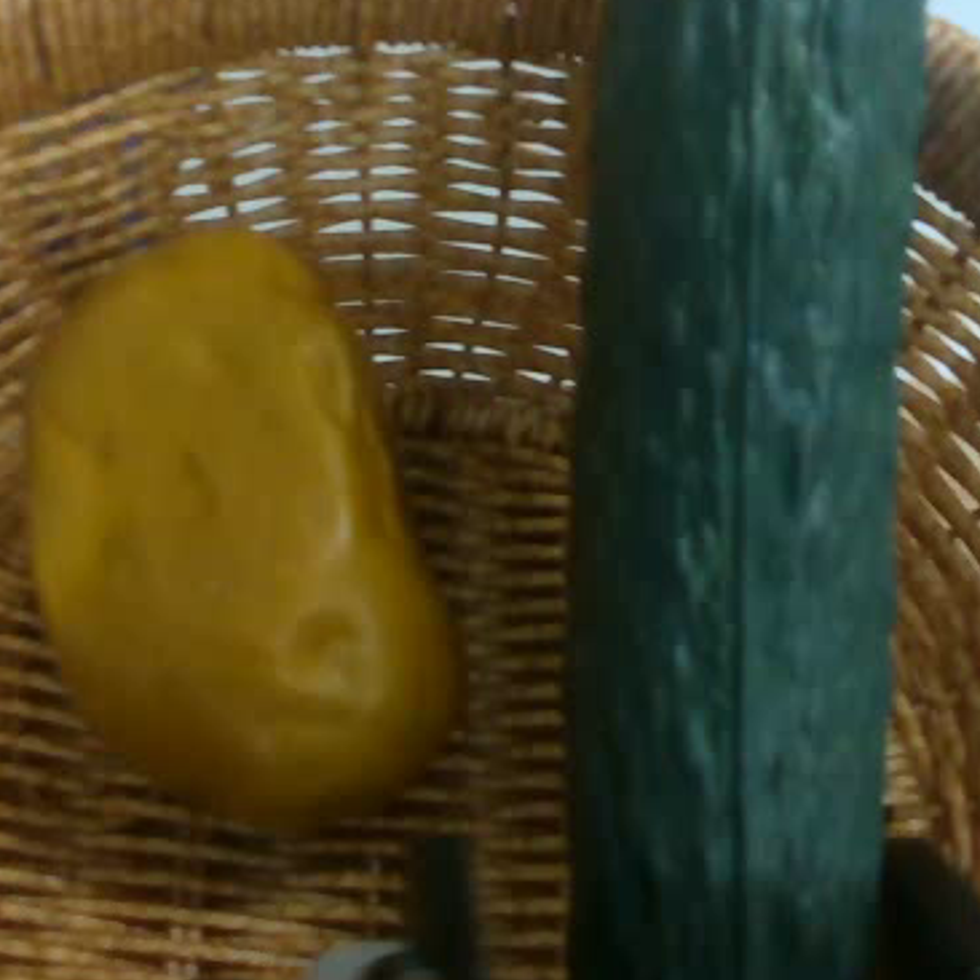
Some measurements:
Would the potato be narrow enough for fingers opened to 1 in?
[A] Yes
[B] No
[B]
right or left: to end up in the horizontal centre of the frame, which way does the potato move?
[A] left
[B] right
[B]
